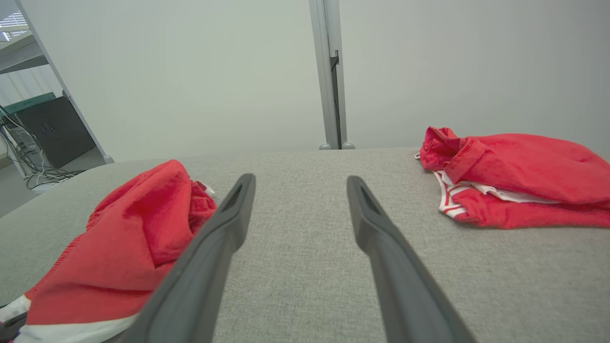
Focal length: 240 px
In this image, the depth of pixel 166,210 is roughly 0.209 m.
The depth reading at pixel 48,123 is 1.556 m.
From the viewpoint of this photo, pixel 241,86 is 0.677 m away.
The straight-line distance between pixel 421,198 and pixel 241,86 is 0.588 m.
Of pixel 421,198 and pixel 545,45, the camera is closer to pixel 421,198.
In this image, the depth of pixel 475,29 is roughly 0.483 m.
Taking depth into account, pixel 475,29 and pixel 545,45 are 0.150 m apart.
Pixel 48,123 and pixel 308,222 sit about 2.241 m from each other.
